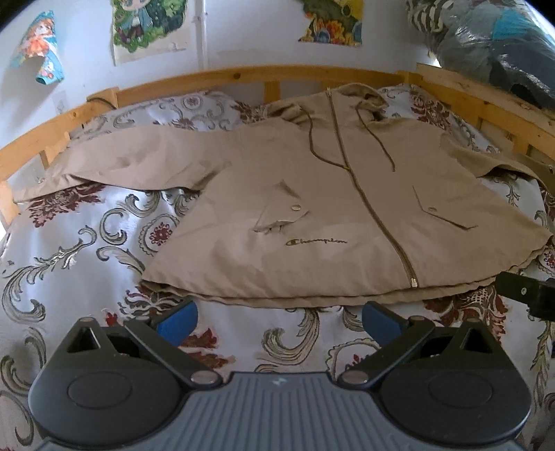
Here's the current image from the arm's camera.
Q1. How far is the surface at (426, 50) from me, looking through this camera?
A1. 69.6 cm

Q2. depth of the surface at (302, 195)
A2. 42.7 cm

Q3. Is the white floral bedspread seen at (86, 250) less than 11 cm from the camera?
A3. no

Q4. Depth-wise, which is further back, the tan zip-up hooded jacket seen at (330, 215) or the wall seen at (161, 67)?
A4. the wall

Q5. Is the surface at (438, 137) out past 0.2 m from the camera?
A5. yes

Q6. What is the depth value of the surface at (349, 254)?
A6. 29.5 cm

